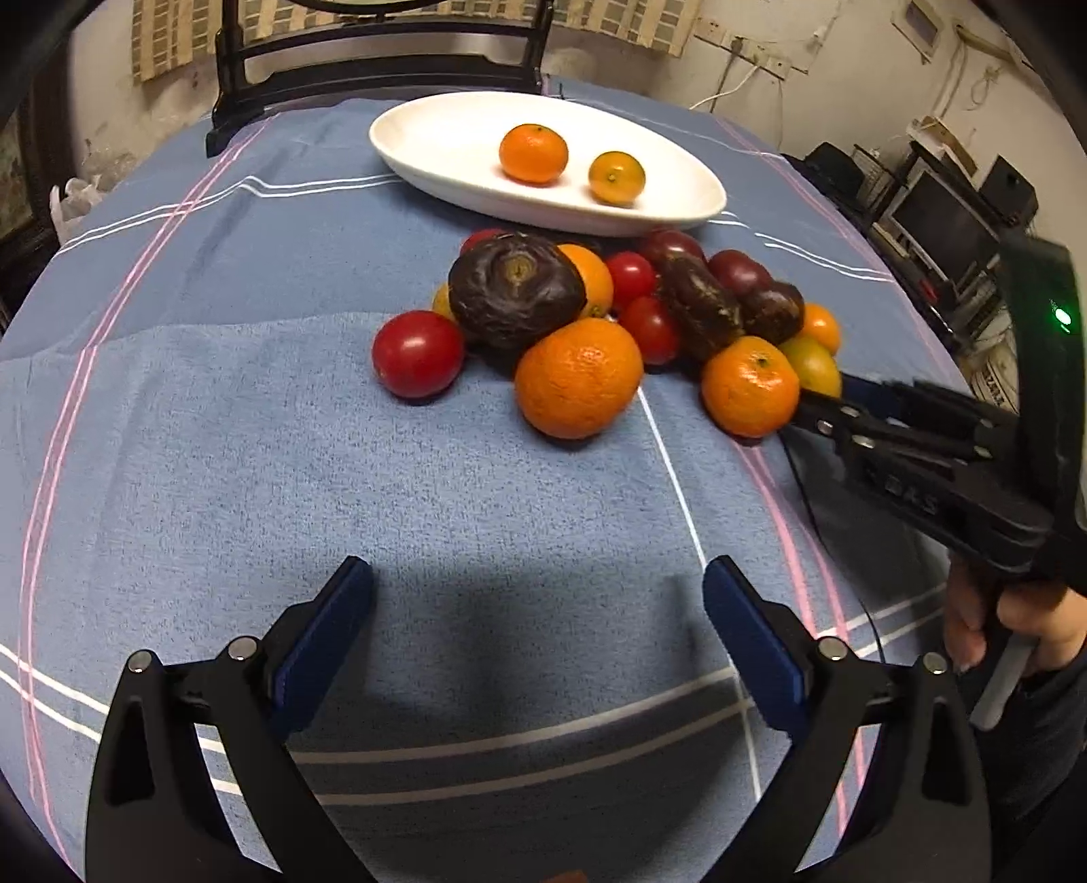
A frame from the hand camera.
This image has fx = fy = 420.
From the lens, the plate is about 25.3 cm away.
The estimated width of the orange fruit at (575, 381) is 4.3 cm.
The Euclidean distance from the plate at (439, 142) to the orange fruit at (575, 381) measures 26.7 cm.
